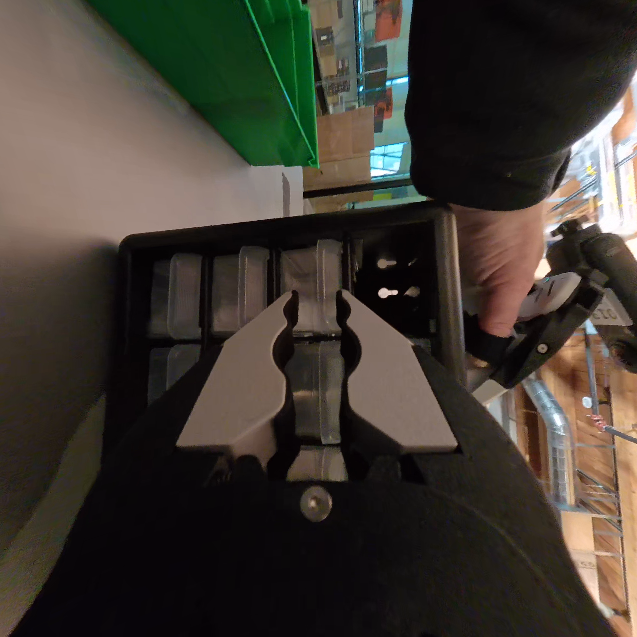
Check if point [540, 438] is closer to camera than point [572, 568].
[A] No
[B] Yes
A
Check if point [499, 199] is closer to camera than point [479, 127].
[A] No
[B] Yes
A
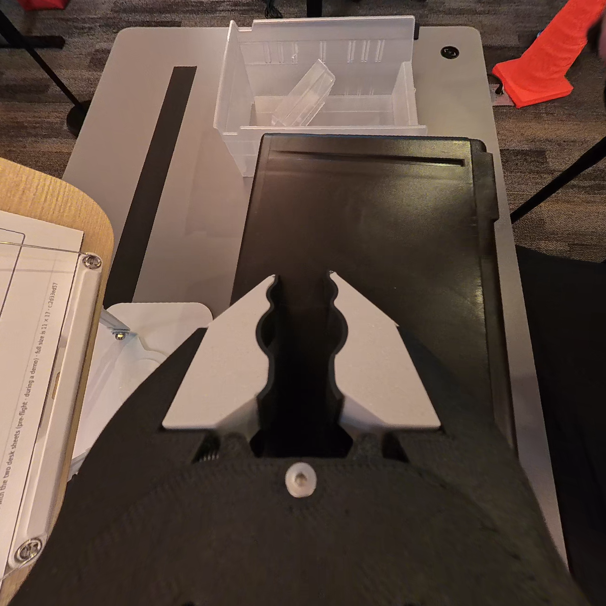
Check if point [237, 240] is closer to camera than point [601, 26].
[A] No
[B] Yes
A
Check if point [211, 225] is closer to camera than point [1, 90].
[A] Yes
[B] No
A
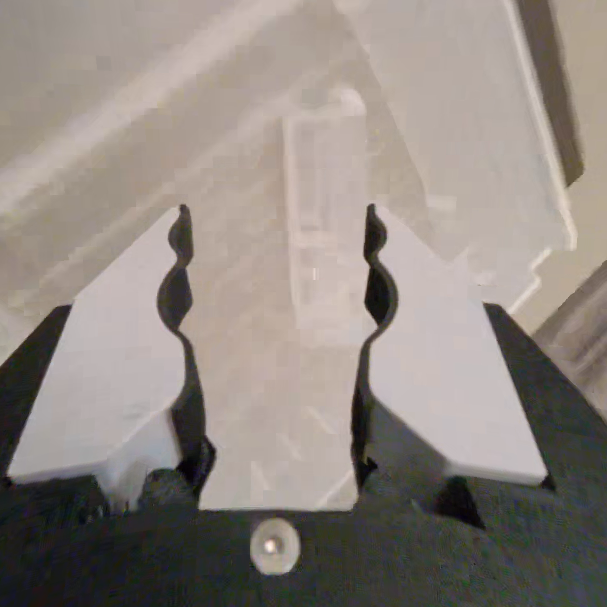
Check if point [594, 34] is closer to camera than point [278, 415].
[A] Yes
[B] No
B
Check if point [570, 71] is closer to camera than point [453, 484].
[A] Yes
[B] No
B
